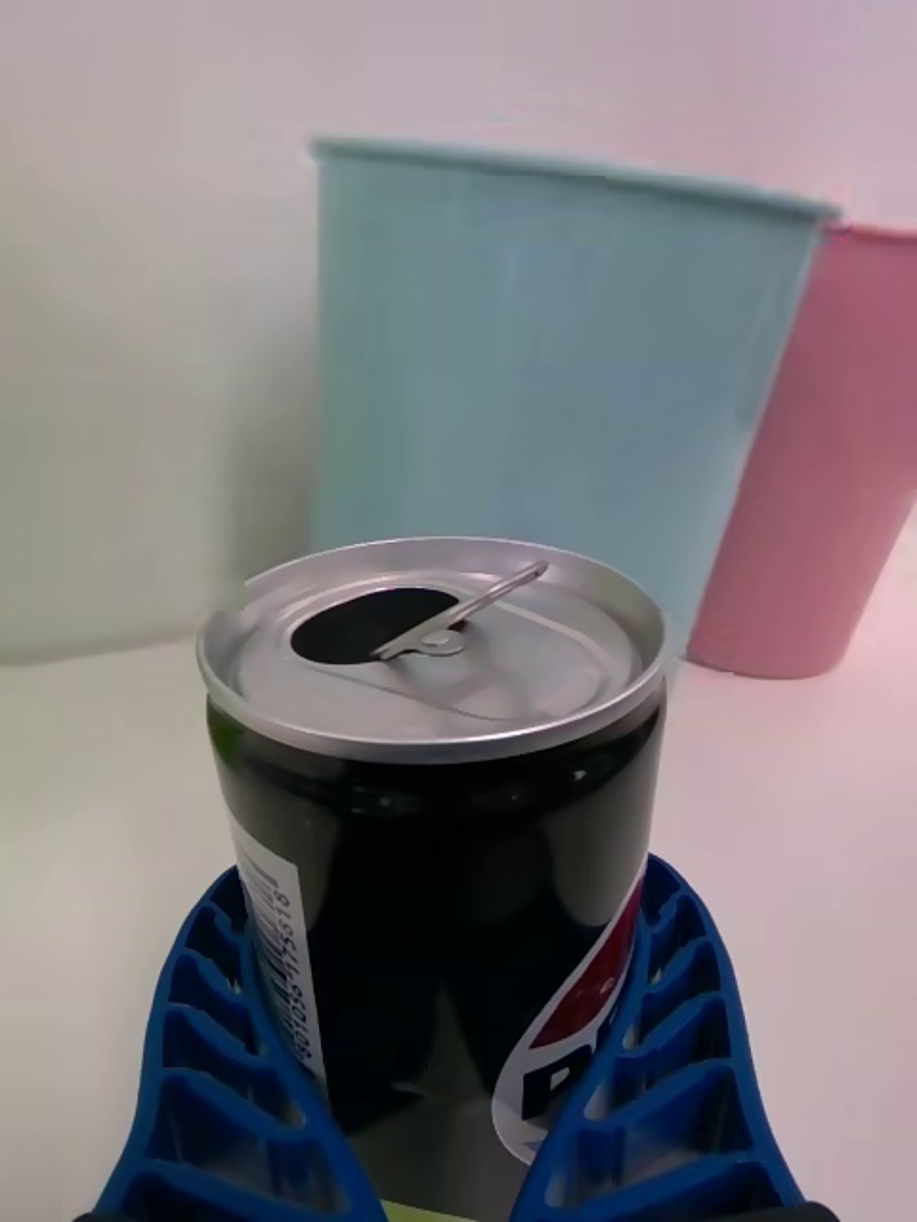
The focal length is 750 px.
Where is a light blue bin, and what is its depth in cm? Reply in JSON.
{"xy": [612, 367], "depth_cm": 19.3}
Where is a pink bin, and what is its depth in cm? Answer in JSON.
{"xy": [831, 472], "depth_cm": 35.4}
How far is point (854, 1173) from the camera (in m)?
0.191
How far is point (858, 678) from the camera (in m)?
0.427
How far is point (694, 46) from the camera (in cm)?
36.6
